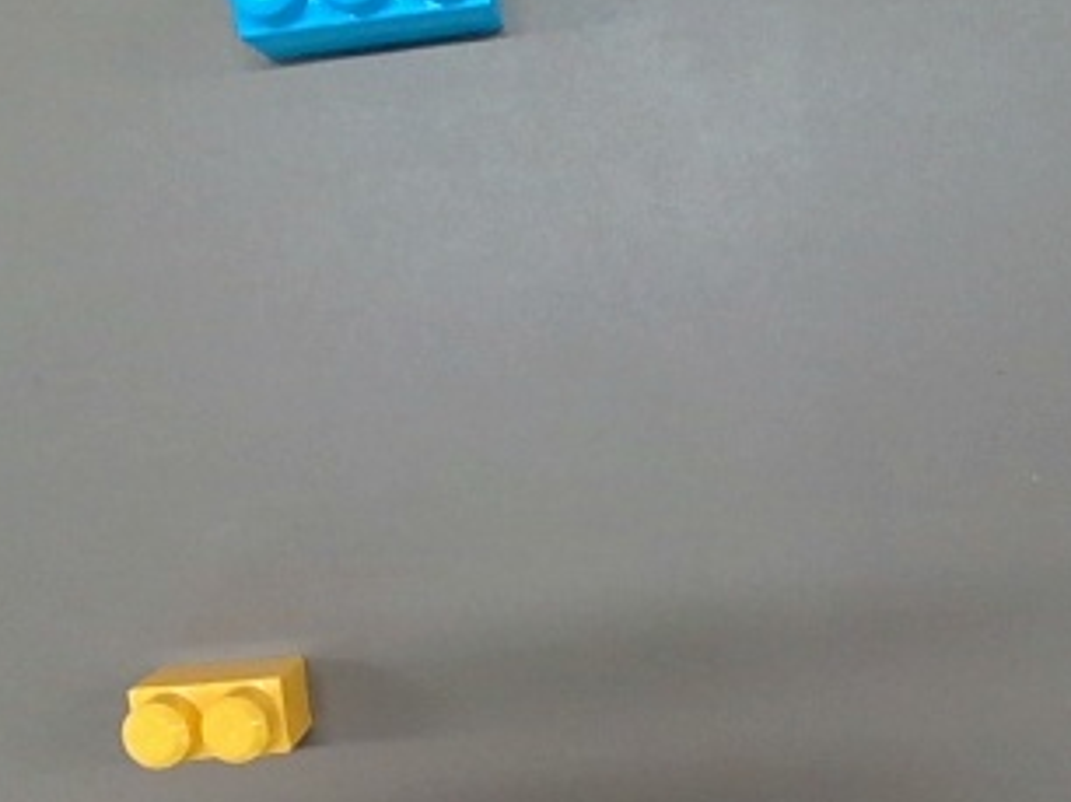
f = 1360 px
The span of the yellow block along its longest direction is 0.071 m.
